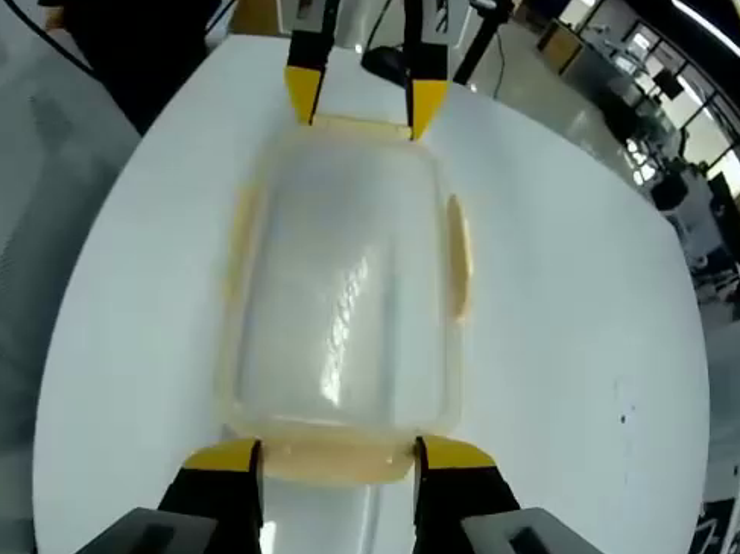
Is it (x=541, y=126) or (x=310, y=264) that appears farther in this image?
(x=541, y=126)

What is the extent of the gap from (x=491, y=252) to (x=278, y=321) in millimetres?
217

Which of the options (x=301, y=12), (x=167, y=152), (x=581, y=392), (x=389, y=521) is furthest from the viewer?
(x=581, y=392)

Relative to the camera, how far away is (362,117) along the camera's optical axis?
0.334 meters

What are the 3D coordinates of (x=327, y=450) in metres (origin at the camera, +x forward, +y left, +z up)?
(0.107, 0.015, -0.064)

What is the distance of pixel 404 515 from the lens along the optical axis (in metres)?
0.184

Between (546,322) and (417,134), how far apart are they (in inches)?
9.00

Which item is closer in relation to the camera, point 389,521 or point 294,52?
point 294,52

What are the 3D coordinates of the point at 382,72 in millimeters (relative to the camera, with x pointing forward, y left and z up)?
(383, -24, 286)

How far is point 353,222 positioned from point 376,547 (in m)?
0.243

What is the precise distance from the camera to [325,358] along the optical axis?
0.619 feet

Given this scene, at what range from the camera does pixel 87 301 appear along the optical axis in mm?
173

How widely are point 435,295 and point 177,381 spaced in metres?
0.195

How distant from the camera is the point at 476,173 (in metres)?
0.351

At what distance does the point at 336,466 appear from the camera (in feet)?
0.347

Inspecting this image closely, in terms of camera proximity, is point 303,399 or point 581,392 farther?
point 581,392

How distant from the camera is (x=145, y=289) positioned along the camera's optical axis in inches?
7.62

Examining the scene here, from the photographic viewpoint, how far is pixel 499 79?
2.270m

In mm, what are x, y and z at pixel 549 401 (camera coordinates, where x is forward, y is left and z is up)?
(259, -176, -117)

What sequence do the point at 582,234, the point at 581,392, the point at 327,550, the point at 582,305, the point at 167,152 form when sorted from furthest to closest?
the point at 582,234 > the point at 582,305 > the point at 581,392 > the point at 167,152 > the point at 327,550

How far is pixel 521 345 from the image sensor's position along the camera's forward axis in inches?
10.72

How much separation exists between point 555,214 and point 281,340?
380 millimetres

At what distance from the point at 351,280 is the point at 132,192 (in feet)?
0.686
